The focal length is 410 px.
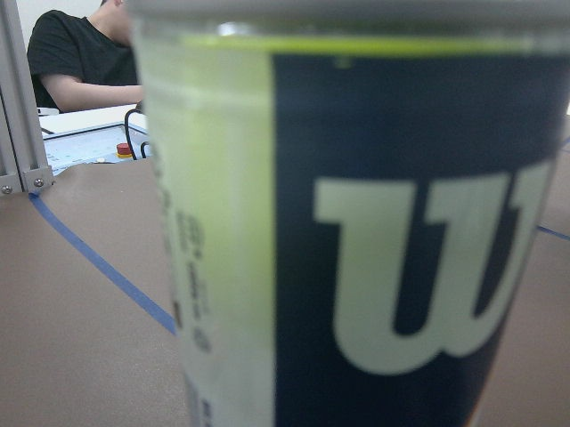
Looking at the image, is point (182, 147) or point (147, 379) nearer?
point (182, 147)

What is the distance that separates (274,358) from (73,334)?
23.0 cm

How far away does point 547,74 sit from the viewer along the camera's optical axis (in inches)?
5.14

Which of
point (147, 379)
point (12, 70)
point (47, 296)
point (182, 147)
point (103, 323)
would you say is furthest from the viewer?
point (12, 70)

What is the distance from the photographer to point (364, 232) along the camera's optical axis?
0.334 ft

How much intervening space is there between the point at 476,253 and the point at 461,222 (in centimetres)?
1.5

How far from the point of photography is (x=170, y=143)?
0.129 metres

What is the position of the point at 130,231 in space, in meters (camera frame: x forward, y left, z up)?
(0.410, 0.153, -0.017)

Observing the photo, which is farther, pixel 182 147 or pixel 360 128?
pixel 182 147

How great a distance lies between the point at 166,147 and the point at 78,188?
1.346 feet

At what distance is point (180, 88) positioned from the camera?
0.406 feet

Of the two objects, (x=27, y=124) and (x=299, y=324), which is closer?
(x=299, y=324)

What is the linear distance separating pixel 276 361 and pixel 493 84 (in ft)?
0.308

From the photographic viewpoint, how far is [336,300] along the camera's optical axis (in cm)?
10.5

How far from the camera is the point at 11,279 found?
333 mm

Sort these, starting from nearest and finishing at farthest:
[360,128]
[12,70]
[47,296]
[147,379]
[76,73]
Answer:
1. [360,128]
2. [147,379]
3. [47,296]
4. [12,70]
5. [76,73]

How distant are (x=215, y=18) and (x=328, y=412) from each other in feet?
0.382

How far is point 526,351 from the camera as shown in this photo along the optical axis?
29.9 cm

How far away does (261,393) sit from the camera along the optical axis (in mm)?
118

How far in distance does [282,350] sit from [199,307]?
0.107 feet

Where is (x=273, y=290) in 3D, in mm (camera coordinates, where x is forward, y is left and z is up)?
(106, 3, -19)

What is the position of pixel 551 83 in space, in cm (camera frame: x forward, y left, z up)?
(13.5, -8.7, 4.3)

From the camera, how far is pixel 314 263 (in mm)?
103
